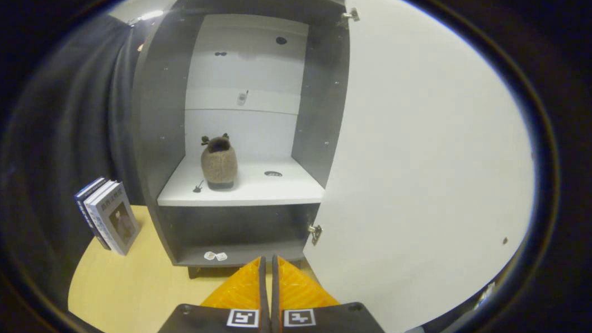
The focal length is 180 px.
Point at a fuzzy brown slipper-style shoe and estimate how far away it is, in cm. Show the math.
Position in the image: (219, 162)
Edge pixels: (200, 164), (237, 159)
Size in the image = sqrt((237 - 200)**2 + (164 - 159)**2) = 37 px
Actual size ~ 6.7 cm
Depth = focal length * actual size / size in the image = 180 * 6.7 / 37 = 32.6 cm
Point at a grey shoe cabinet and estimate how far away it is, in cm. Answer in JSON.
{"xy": [155, 120], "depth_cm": 24.3}
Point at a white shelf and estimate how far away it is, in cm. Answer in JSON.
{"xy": [267, 191], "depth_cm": 34.3}
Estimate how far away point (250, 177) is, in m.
0.387
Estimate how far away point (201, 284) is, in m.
0.412
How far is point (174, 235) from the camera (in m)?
0.360
